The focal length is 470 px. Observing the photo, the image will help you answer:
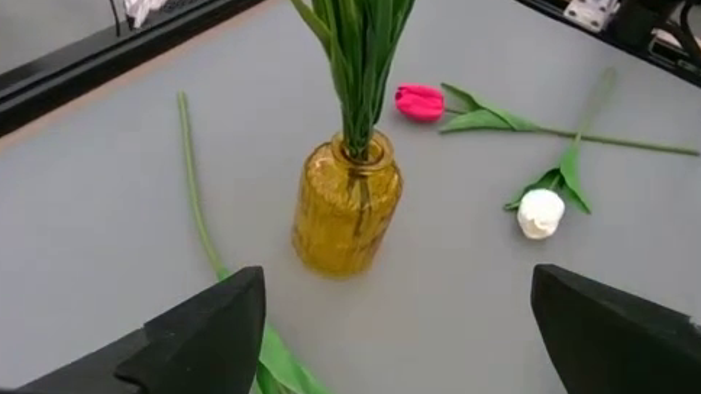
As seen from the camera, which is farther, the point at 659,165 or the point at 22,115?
the point at 659,165

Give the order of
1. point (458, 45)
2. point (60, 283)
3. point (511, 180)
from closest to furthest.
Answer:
point (60, 283), point (511, 180), point (458, 45)

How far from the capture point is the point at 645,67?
23.22 inches

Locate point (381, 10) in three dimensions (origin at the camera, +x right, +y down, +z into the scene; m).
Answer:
(0.012, -0.071, 0.181)

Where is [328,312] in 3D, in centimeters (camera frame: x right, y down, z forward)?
(-1.4, 7.4, 30.1)

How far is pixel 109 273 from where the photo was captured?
0.956ft

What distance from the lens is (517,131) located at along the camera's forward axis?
45.6 centimetres

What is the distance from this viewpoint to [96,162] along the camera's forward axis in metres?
0.34

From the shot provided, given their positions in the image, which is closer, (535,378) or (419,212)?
(535,378)

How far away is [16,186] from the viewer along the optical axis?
1.049 feet

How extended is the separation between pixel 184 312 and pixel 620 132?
20.51 inches

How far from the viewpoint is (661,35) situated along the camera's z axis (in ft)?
1.99

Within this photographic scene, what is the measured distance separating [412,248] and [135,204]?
19.9 cm

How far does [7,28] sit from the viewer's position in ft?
6.09

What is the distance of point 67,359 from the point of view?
0.26 meters

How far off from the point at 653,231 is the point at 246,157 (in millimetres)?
353

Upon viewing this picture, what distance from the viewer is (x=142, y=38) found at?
0.42 meters

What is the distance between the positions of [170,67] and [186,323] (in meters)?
0.40

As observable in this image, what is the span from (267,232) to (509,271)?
0.18 m

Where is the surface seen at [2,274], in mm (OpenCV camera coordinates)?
(-209, 46, 279)

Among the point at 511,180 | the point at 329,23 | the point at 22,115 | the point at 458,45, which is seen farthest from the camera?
the point at 458,45

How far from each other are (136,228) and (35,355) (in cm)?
9.5

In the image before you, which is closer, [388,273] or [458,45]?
[388,273]
